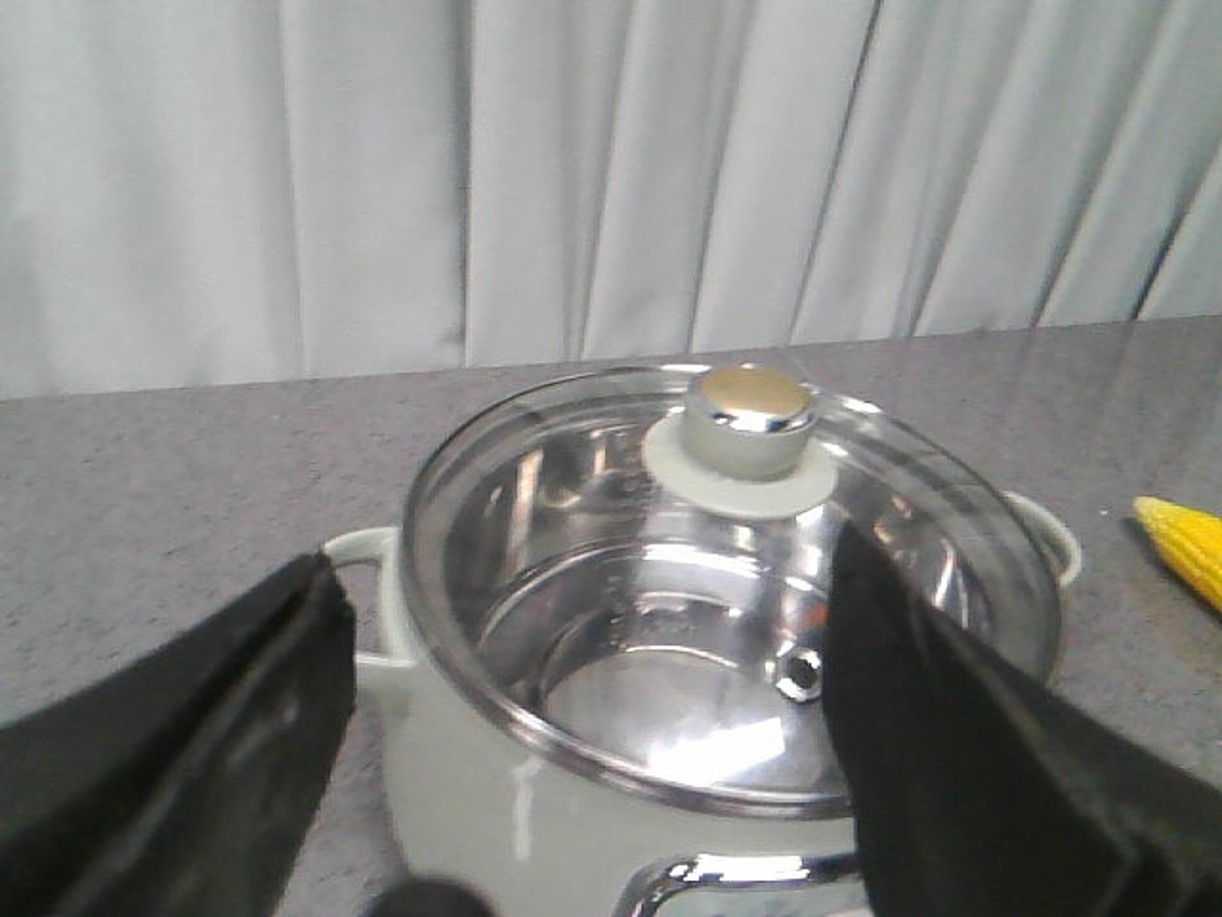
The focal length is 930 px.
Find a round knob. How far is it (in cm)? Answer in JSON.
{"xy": [749, 419], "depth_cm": 30.5}
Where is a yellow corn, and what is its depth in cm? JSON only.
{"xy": [1186, 535], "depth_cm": 56.0}
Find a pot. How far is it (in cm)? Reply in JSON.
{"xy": [537, 535], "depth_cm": 42.4}
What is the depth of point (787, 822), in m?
0.247
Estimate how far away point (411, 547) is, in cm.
32.8
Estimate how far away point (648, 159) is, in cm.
67.5
